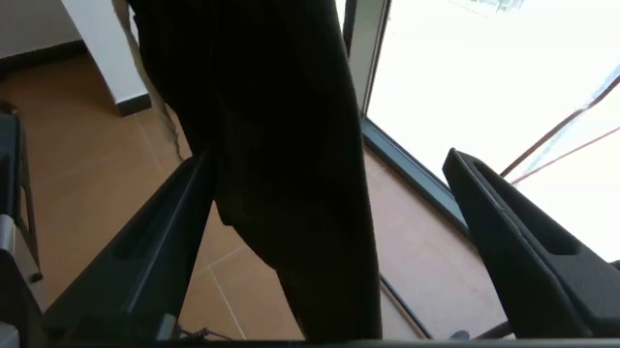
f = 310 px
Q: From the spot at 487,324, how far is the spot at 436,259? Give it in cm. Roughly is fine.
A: Around 27cm, point to point.
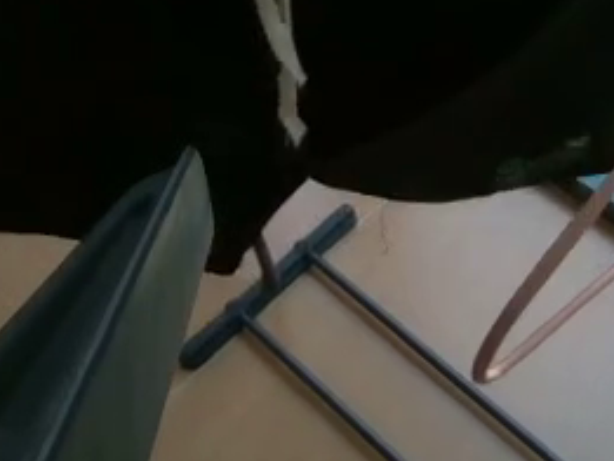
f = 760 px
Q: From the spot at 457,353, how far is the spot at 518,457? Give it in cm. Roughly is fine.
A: Around 19cm, point to point.
